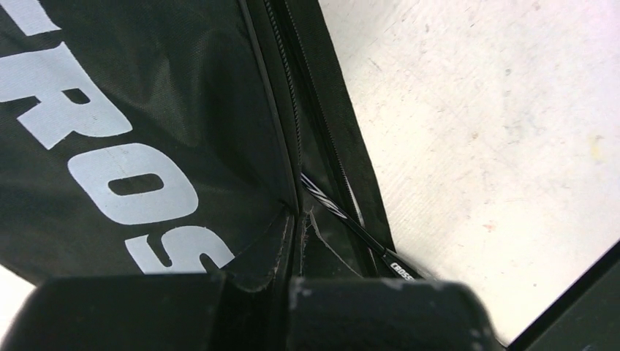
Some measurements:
1. Tell me how far into the scene point (x=436, y=167) sits, measured from the camera. Answer in a sentence.
Point (x=436, y=167) appears at a camera distance of 212mm.
2. Hey, which is nearer the camera, point (x=259, y=76) or point (x=415, y=190)? Answer in a sentence.
Looking at point (x=259, y=76) and point (x=415, y=190), the camera sits closer to point (x=259, y=76).
3. Given 360mm, is point (x=354, y=55) nearer the camera than that? (yes/no)
Yes.
4. Does point (x=485, y=231) appear deeper in the image than point (x=158, y=170)? (yes/no)
Yes.
